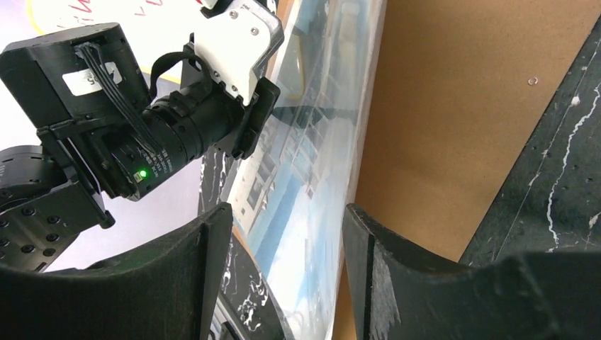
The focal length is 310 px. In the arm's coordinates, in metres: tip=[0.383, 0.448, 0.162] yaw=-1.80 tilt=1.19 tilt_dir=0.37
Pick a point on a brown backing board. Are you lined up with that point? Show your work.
Brown backing board: pixel (458, 106)
Going straight down, the gripper lands at: (432, 196)
Offset right in the image ≈ 0.021 m
Offset up in the image ≈ 0.063 m
Image right, in the arm's axes = (cos(yaw), sin(yaw)) = (cos(-1.80), sin(-1.80)) = (-0.227, -0.974)
Image up, in the arm's axes = (-sin(yaw), cos(yaw)) = (0.974, -0.227)
Move = offset right × image right + offset up × image up = 0.021 × (-0.227, -0.974) + 0.063 × (0.974, -0.227) = (0.057, -0.035) m
New position = tip + move = (0.383, 0.448) + (0.057, -0.035) = (0.440, 0.413) m
Distance to move = √(0.057² + (-0.035)²) = 0.067 m
Lined up (within 0.02 m)? 0.067 ≥ 0.02, so no
